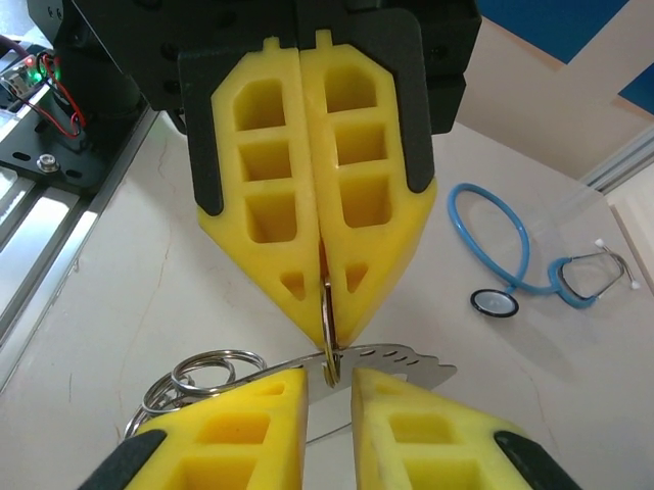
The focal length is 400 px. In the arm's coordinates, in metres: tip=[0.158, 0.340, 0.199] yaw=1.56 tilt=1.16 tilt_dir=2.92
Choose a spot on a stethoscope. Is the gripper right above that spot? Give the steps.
Stethoscope: pixel (496, 303)
Where the gripper would land: (190, 478)
Gap right in the picture: about 0.263 m
Gap up in the picture: about 0.165 m
Picture right, in the arm's axes = (cos(yaw), sin(yaw)) = (cos(1.56), sin(1.56)) = (0.011, 1.000)
Picture up, in the arm's axes = (-sin(yaw), cos(yaw)) = (-1.000, 0.011)
Move = gap right * picture right + gap up * picture up = 0.263 * (0.011, 1.000) + 0.165 * (-1.000, 0.011) = (-0.162, 0.265) m
Target = tip + move = (0.158, 0.340) + (-0.162, 0.265) = (-0.004, 0.605) m
Distance to move = sqrt((-0.162)^2 + 0.265^2) = 0.311 m
Lined up (within 0.02 m)? 0.311 >= 0.02, so no
